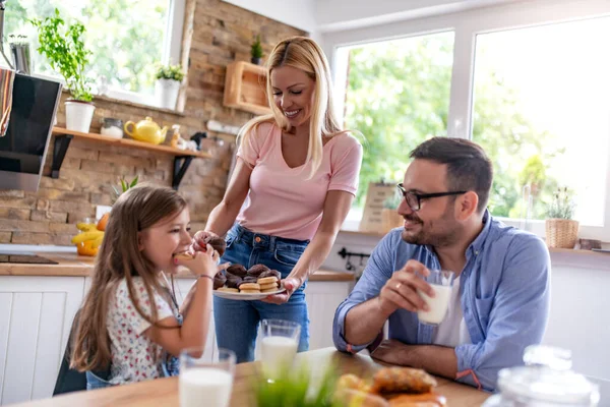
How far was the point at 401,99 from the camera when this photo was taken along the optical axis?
3.87 m

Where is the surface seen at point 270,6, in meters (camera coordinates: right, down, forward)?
(-0.22, -1.29, 4.00)

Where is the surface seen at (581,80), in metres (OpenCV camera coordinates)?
(1.42, -0.63, 3.13)

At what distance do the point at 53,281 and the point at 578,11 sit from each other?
284cm

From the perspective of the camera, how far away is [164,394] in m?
1.14

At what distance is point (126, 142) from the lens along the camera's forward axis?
3.29 m

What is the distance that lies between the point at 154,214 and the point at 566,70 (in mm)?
2481

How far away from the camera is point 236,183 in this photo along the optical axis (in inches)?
93.1

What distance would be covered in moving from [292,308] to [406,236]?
1.89ft

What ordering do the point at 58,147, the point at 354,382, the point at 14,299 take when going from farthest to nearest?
the point at 58,147 > the point at 14,299 > the point at 354,382

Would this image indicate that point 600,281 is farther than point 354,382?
Yes

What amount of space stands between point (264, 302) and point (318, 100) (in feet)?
2.39

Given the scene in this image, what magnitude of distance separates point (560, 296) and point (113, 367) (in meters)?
2.26

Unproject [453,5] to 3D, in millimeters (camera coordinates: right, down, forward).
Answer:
(858, -1138, 3508)

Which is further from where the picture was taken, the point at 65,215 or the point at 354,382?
the point at 65,215

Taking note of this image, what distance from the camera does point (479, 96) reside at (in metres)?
3.52

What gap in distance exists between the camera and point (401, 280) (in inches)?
56.8

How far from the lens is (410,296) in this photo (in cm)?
143

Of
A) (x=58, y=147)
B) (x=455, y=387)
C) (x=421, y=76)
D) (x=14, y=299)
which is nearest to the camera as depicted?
(x=455, y=387)

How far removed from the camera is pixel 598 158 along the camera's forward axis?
9.93 feet

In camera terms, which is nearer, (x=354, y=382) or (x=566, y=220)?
(x=354, y=382)

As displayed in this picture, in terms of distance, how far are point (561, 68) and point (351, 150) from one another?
1626 mm

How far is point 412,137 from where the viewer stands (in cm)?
380
